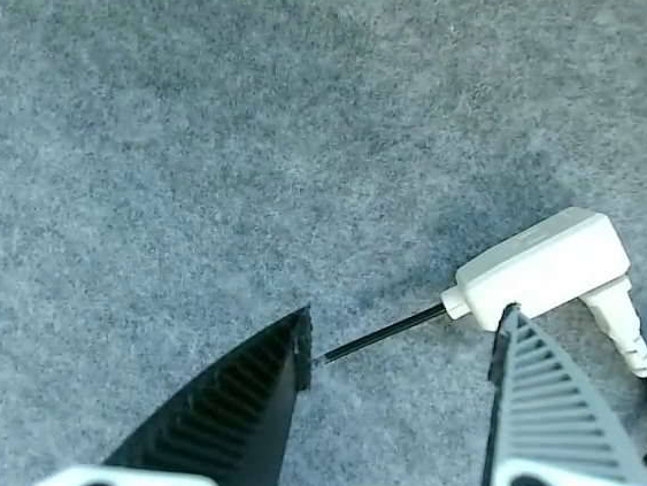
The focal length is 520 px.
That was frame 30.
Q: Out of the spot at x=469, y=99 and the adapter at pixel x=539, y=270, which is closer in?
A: The adapter at pixel x=539, y=270
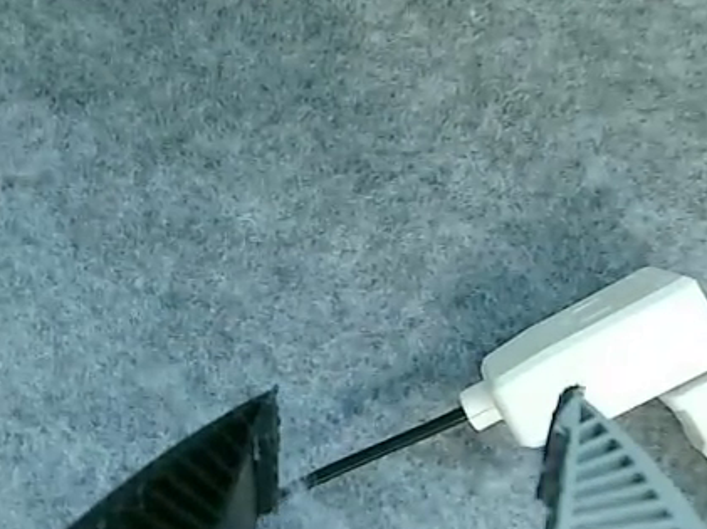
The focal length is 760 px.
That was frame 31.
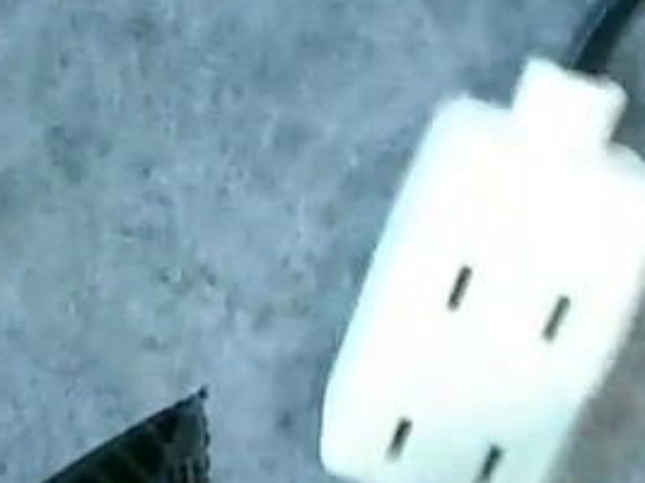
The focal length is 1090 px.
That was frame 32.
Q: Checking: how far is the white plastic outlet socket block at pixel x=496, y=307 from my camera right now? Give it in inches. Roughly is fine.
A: Approx. 5 in
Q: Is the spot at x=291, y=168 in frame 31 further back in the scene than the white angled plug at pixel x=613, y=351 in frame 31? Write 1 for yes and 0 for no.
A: 1
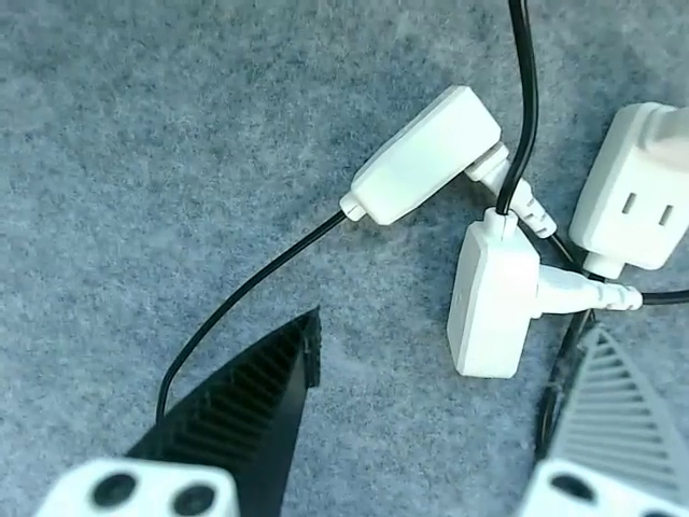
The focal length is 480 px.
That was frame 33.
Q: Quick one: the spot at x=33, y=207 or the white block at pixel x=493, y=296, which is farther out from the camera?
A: The spot at x=33, y=207
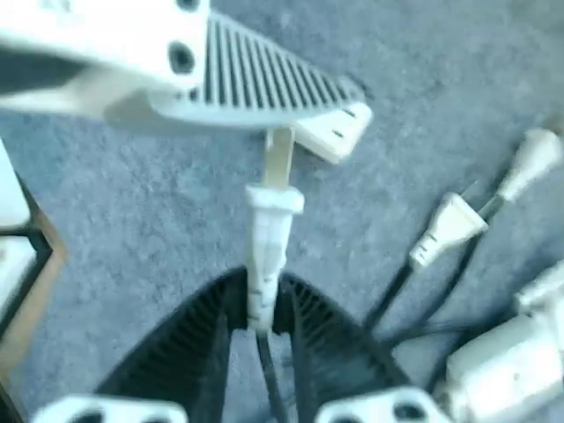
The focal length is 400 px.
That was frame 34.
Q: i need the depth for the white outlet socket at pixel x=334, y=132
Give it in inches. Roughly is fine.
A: Approx. 7 in
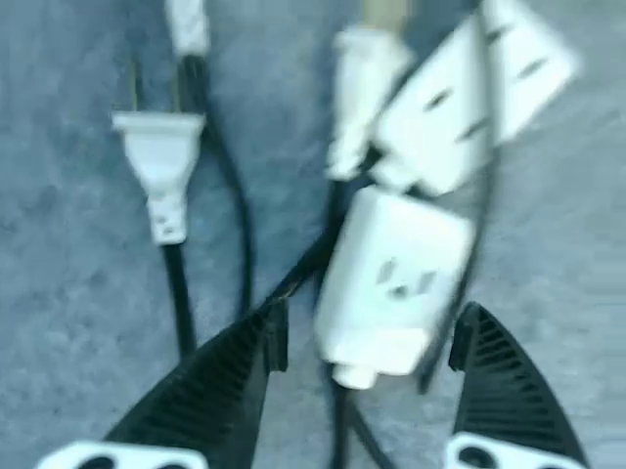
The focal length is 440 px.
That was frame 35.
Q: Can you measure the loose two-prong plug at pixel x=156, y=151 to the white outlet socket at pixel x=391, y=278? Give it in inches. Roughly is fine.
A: Approx. 3 in
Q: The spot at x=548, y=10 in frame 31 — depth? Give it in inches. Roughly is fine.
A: Approx. 8 in
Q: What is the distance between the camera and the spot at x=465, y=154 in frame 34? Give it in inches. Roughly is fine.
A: Approx. 8 in
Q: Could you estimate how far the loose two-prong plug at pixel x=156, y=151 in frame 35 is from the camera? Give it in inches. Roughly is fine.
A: Approx. 5 in
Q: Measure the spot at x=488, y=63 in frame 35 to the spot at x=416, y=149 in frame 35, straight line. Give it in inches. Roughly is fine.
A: Approx. 1 in
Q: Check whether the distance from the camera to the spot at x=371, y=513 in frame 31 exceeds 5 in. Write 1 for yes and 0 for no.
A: 1
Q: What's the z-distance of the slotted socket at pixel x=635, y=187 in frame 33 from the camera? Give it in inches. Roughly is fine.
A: Approx. 6 in
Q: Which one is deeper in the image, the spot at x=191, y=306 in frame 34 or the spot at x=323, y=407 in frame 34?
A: The spot at x=191, y=306 in frame 34
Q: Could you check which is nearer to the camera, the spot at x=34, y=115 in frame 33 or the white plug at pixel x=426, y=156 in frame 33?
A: The white plug at pixel x=426, y=156 in frame 33
